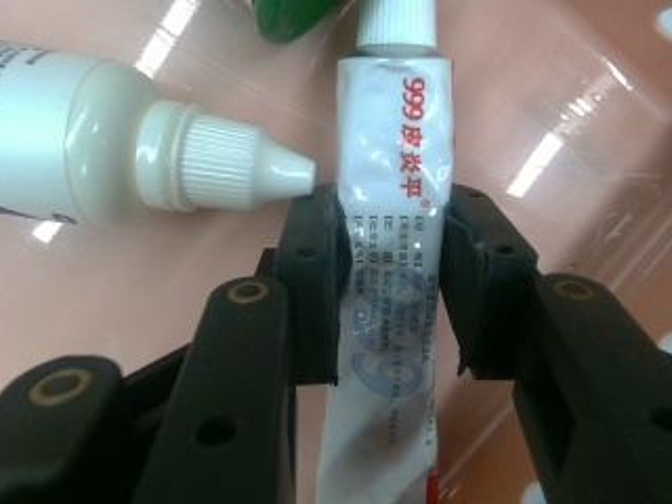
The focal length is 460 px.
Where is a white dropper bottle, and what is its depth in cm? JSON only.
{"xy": [76, 127], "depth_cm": 7.2}
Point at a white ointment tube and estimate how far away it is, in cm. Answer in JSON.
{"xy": [395, 211], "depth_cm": 8.4}
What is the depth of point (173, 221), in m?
0.106
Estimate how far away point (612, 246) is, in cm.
11.1
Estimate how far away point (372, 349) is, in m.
0.093
